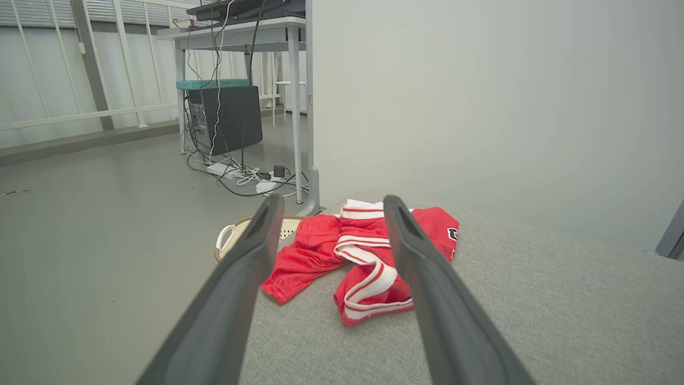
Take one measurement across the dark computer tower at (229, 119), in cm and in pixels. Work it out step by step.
Physical size ≈ 50.5 cm
Endpoints: (190, 123), (260, 117)
Apparent size = sqrt((260 - 190)^2 + (123 - 117)^2) = 70 px
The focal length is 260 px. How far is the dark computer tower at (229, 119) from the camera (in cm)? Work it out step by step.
Depth = focal length * physical size / apparent size = 260 * 50.5 / 70 = 187.6 cm
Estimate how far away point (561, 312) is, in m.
0.25
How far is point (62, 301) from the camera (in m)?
0.74
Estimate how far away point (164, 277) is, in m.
0.83
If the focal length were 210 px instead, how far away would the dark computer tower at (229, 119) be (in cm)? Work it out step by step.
Depth = focal length * physical size / apparent size = 210 * 50.5 / 70 = 151.5 cm
